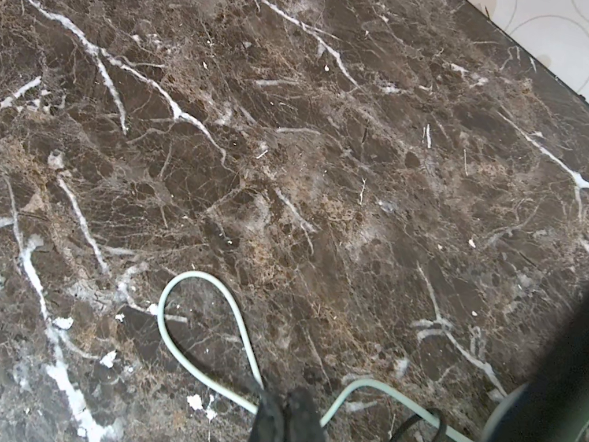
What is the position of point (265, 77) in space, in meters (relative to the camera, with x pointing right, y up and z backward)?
(-0.028, 0.131, -0.366)

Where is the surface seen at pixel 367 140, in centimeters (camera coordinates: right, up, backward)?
(6.9, 7.1, -36.2)

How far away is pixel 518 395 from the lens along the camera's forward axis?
0.986 ft

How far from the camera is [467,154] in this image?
14.91 inches

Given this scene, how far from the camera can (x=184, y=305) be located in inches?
11.13

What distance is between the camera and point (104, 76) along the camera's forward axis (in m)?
0.335

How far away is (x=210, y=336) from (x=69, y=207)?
0.141 metres

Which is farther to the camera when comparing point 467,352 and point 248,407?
point 467,352

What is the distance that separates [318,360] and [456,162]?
218 mm

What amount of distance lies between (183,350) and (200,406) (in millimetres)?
35

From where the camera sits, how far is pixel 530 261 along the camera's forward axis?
34.9 centimetres

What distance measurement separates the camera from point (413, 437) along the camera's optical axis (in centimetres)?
28.2

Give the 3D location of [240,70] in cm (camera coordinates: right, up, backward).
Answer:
(-5.2, 13.6, -36.4)

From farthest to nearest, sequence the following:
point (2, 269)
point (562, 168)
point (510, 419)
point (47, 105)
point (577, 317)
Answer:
point (562, 168)
point (577, 317)
point (47, 105)
point (510, 419)
point (2, 269)

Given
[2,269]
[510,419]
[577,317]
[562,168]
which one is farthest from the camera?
[562,168]

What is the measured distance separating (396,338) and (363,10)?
32.8cm

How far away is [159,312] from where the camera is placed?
0.910 feet

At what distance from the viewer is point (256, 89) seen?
0.360 metres

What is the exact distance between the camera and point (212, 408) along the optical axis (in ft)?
0.869

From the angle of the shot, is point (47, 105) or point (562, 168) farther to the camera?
point (562, 168)

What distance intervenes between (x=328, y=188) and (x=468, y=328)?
152 millimetres

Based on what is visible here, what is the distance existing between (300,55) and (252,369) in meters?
0.278

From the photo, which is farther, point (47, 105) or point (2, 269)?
point (47, 105)
